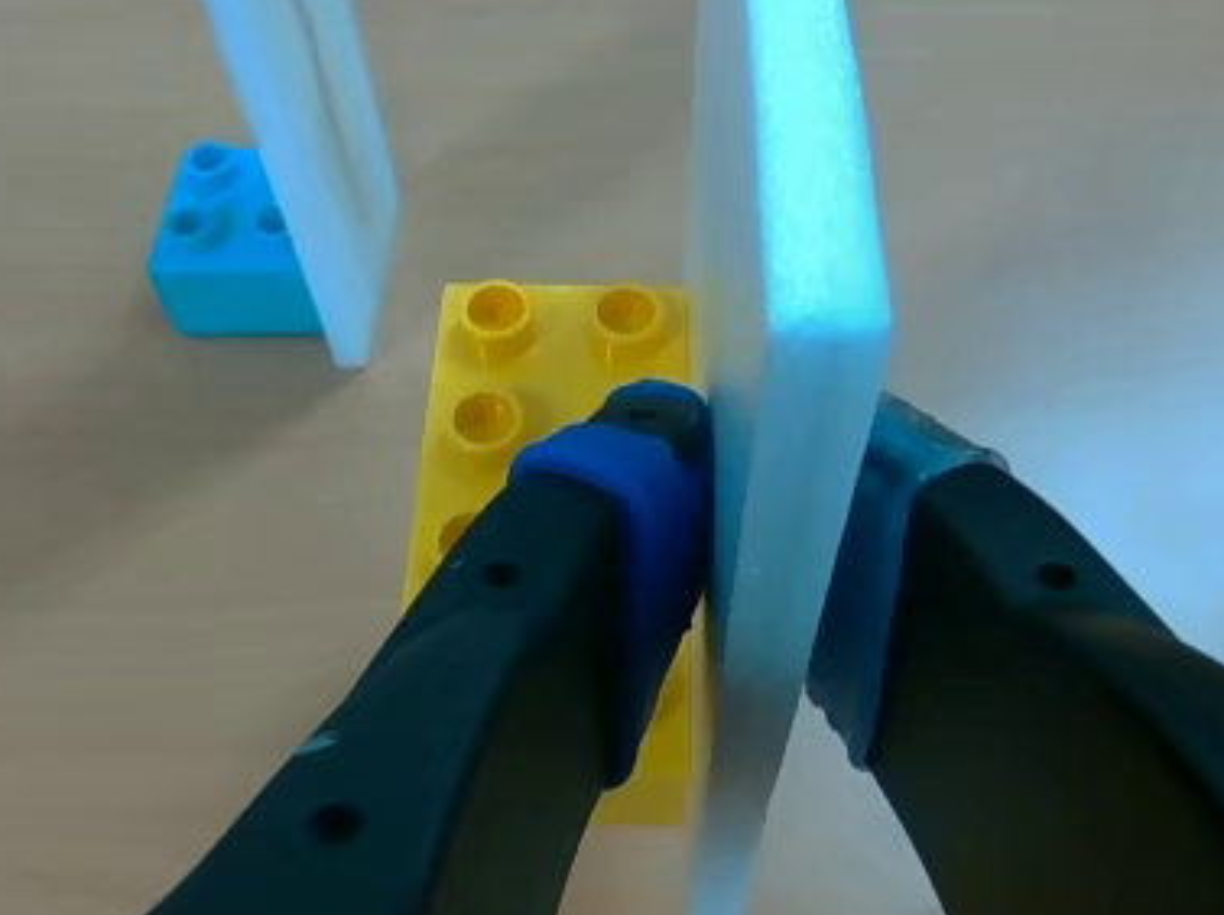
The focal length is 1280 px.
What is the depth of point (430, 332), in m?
0.233
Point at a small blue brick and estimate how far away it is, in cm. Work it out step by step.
Position in the image: (232, 238)
Edges: (182, 157), (250, 336)
Size in the image = sqrt((250 - 182)^2 + (336 - 157)^2) = 191 px
Actual size ≈ 3.3 cm
Distance = focal length * actual size / size in the image = 1280 * 3.3 / 191 = 22.1 cm
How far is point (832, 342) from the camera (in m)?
0.072
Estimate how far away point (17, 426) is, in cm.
22.3
